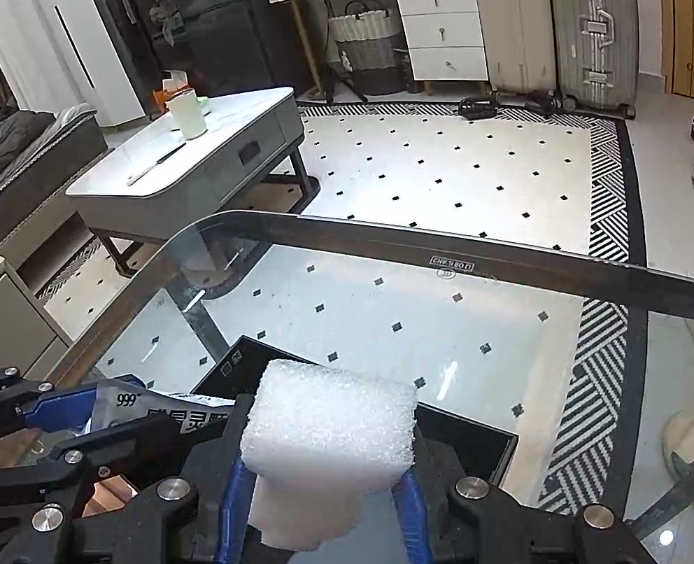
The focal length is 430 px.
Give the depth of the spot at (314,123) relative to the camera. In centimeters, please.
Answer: Roughly 187.5 centimeters from the viewpoint.
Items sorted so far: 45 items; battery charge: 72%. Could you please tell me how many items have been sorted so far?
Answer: So far, 45 items have been sorted.
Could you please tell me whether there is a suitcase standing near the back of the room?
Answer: Yes, there is a suitcase standing near the back of the room.
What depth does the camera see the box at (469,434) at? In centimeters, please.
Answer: I'd say 19.1 centimeters.
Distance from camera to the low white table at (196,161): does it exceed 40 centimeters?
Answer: Yes
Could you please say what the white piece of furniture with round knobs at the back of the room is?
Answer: It is a white chest of drawers.
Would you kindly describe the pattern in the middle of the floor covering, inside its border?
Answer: It has small dark diamond shapes scattered over a pale background.
